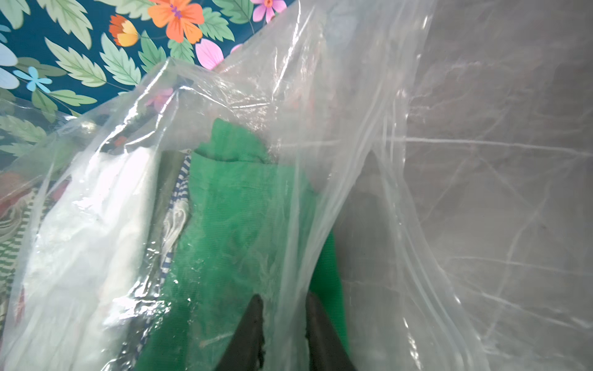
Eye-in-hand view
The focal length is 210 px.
**Question:** In the approach direction, what's the distance between the fingertips and the white garment at x=108, y=262, in inches?
**Answer:** 2.6 inches

**Question:** What lateral offset separates the white garment at x=108, y=262 from the gripper's fingertips, in inches?
**Answer:** 6.1 inches to the left

